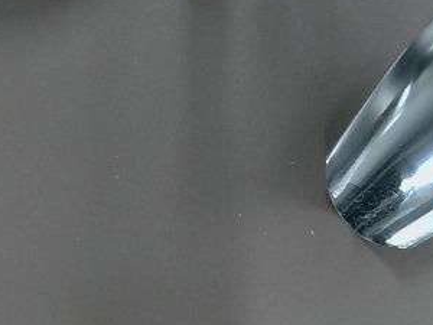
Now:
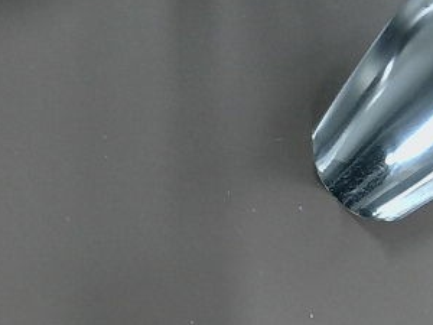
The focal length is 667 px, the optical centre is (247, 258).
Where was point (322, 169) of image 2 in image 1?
[336, 195]
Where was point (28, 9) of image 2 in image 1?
[41, 26]
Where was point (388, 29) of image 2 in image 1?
[405, 56]
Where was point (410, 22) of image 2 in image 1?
[427, 49]
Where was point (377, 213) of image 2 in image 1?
[390, 239]
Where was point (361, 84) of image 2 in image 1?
[377, 109]
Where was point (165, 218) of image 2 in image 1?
[176, 240]
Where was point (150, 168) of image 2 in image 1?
[162, 189]
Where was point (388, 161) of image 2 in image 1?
[403, 187]
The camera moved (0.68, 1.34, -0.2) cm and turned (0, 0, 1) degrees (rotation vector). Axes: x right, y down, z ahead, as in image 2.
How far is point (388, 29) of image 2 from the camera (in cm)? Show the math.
Match in image 1: (405, 56)
Lens distortion: small
Without the rotation = (405, 56) rotated by (0, 0, -1) degrees = (401, 53)
Parallax in y = 53 - 29 = 24 px
Pixels from centre = 53 - 258 = -205 px
Depth = (focal length · move down - pixels from centre · move ahead) / parallax = (667 · 1.34 - (-205) · (-0.2)) / 24 = (893.78 - 41) / 24 = 852.78 / 24 = 35.5 cm
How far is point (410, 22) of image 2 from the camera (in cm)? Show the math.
Match in image 1: (427, 49)
Lens distortion: small
Without the rotation = (427, 49) rotated by (0, 0, -1) degrees = (423, 46)
Parallax in y = 46 - 22 = 24 px
Pixels from centre = 46 - 258 = -212 px
Depth = (focal length · move down - pixels from centre · move ahead) / parallax = (667 · 1.34 - (-212) · (-0.2)) / 24 = (893.78 - 42.4) / 24 = 851.38 / 24 = 35.5 cm
